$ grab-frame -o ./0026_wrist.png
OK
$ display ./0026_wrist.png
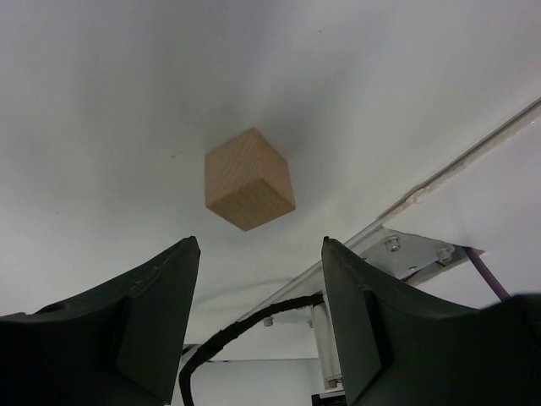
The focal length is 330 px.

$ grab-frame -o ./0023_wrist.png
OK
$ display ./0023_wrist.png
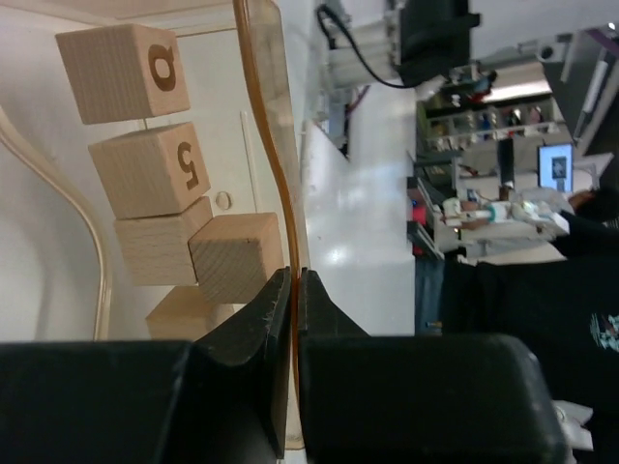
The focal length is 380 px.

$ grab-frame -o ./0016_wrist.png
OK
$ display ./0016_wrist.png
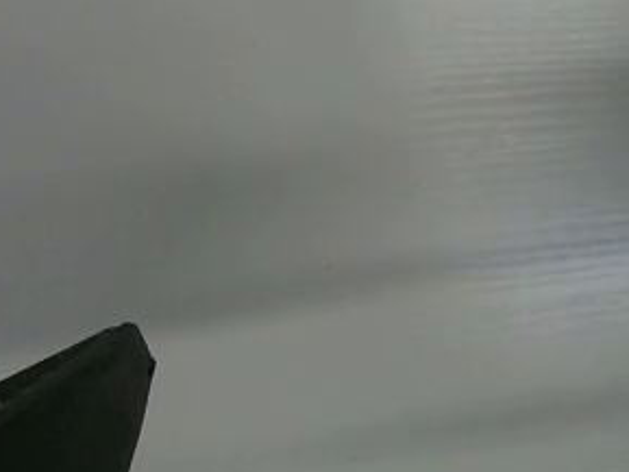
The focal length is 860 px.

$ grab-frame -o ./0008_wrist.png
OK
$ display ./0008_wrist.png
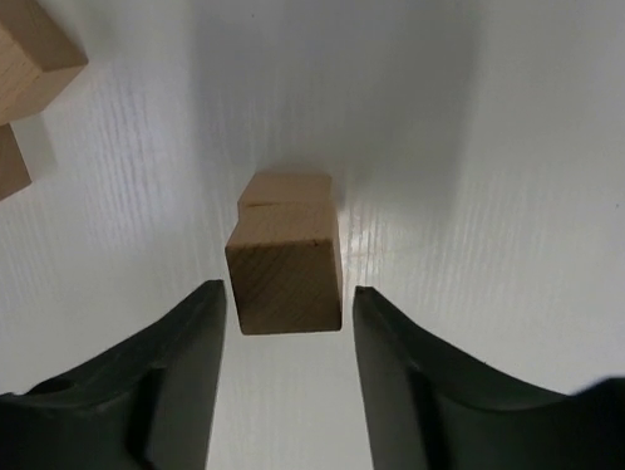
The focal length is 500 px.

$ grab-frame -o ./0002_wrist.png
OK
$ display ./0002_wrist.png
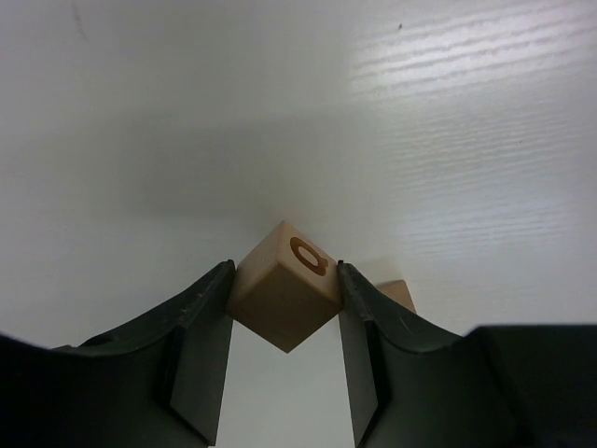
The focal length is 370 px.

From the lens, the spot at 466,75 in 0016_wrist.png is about 248 mm away.
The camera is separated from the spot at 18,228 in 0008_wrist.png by 203 mm.
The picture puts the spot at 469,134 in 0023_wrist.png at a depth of 3924 mm.
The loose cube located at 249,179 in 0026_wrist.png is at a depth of 133 mm.
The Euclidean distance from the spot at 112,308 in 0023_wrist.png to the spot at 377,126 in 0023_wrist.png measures 568 mm.
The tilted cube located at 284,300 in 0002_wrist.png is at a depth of 119 mm.
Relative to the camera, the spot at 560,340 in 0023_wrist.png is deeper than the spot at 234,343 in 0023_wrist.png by 785 mm.
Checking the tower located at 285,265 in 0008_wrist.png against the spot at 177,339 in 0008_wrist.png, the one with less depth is the spot at 177,339 in 0008_wrist.png.
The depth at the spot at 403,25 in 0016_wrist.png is 242 mm.
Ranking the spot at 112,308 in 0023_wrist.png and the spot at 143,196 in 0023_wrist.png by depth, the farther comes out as the spot at 112,308 in 0023_wrist.png.
